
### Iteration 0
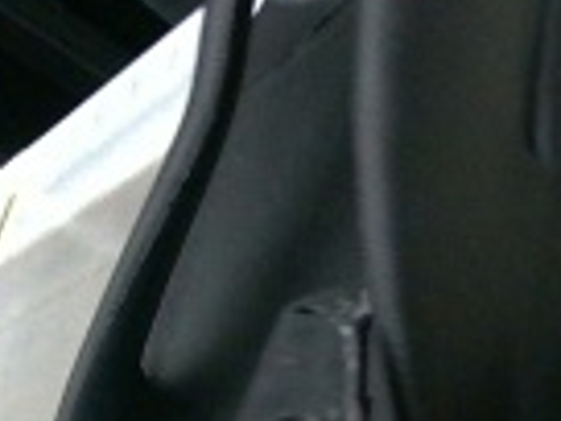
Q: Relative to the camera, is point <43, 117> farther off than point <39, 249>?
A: Yes
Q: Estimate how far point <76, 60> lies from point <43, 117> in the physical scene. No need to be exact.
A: Approx. 12 cm
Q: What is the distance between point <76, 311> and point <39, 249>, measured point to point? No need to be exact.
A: Approx. 6 cm

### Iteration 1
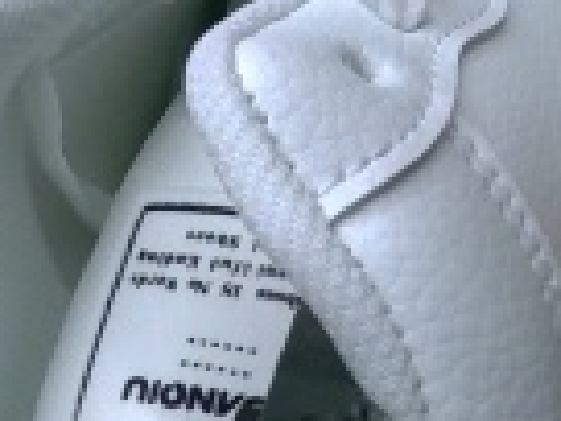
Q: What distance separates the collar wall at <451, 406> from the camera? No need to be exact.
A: Approx. 8 cm
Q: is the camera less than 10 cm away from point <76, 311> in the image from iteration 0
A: No
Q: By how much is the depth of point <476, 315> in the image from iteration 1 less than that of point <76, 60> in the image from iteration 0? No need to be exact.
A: 152 cm
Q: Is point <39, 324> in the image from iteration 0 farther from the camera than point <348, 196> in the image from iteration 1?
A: Yes
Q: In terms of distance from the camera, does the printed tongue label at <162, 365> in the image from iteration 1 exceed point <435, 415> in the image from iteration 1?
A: Yes
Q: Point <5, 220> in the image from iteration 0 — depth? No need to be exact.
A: Approx. 39 cm
